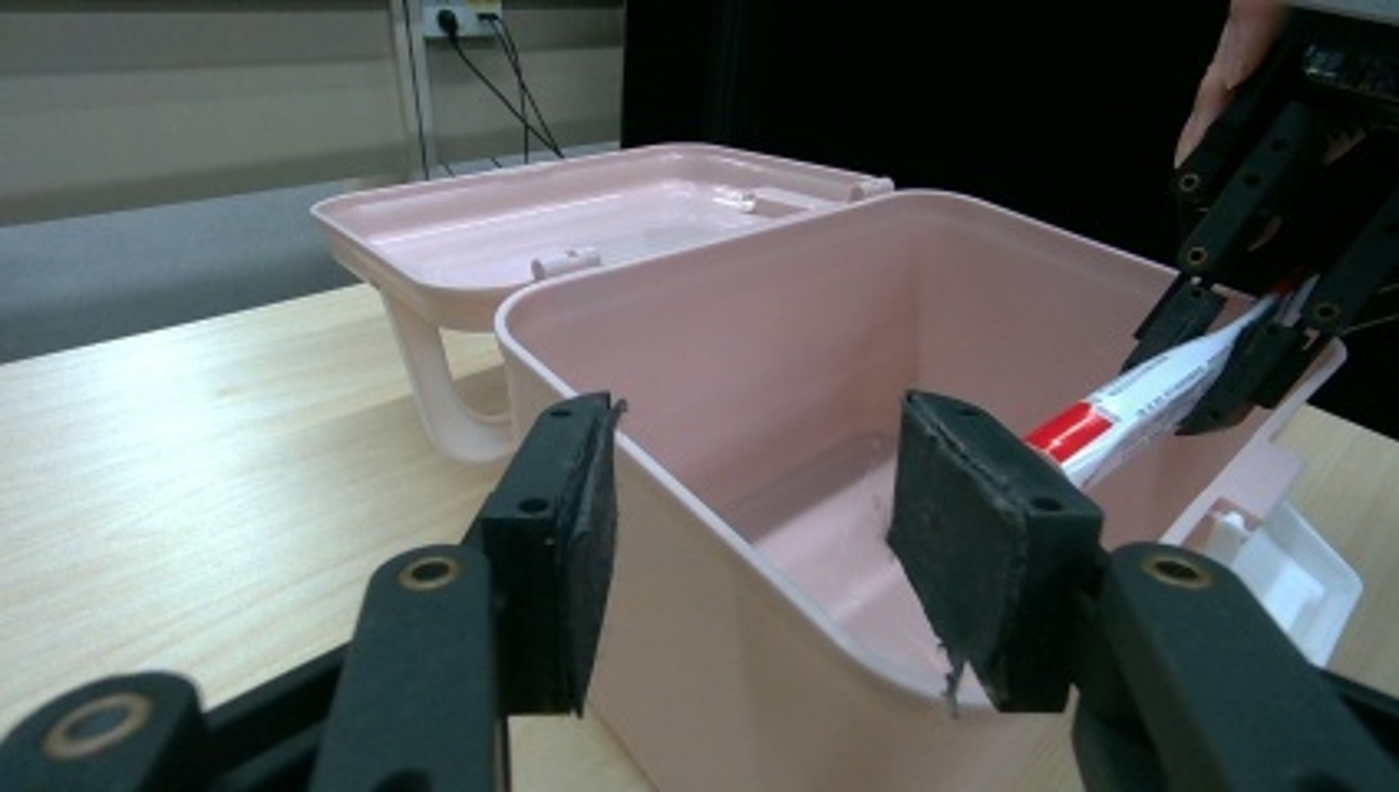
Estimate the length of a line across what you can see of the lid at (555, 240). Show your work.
Real size ≈ 21.9 cm
Opposite edges: (354, 272), (891, 187)
Apparent size = sqrt((891 - 354)^2 + (272 - 187)^2) = 544 px
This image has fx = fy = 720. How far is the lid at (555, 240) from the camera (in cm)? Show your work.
Distance from the camera = focal length * real size / apparent size = 720 * 21.9 / 544 = 29.0 cm
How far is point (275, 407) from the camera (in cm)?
34.3
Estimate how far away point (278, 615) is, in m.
0.250
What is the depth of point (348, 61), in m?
1.336
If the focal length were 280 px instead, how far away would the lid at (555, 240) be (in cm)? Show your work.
Distance from the camera = focal length * real size / apparent size = 280 * 21.9 / 544 = 11.3 cm
